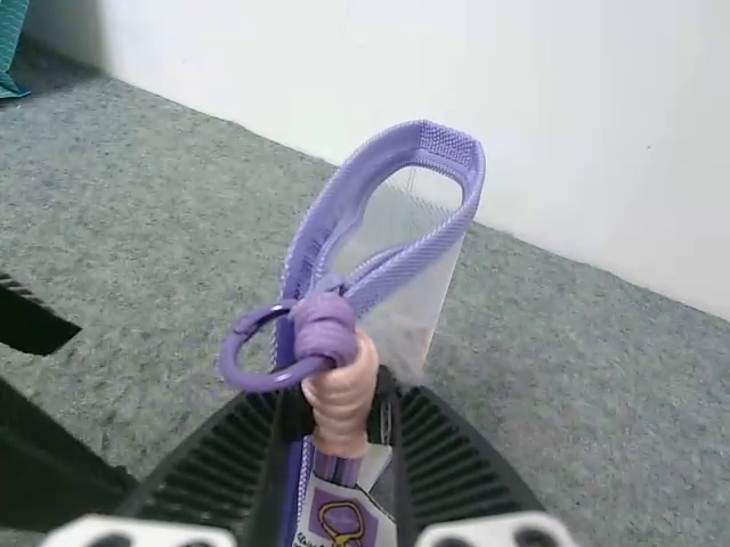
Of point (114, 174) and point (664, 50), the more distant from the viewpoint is point (114, 174).
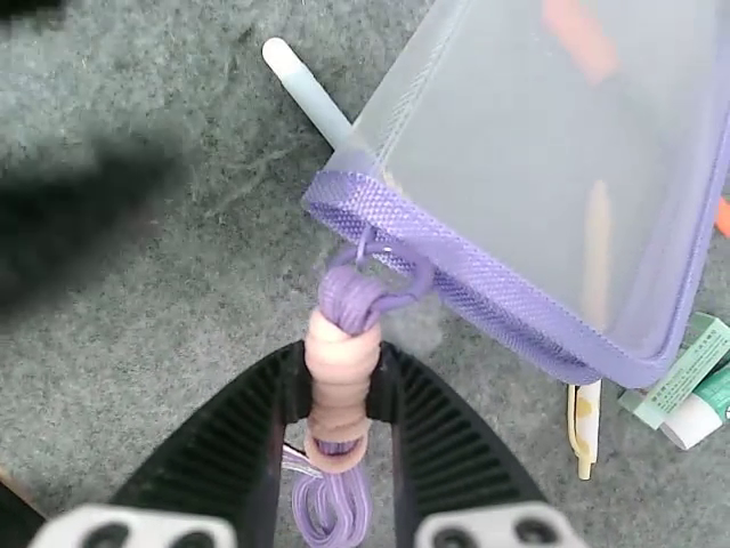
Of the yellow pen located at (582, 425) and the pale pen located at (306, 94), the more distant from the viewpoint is the yellow pen.
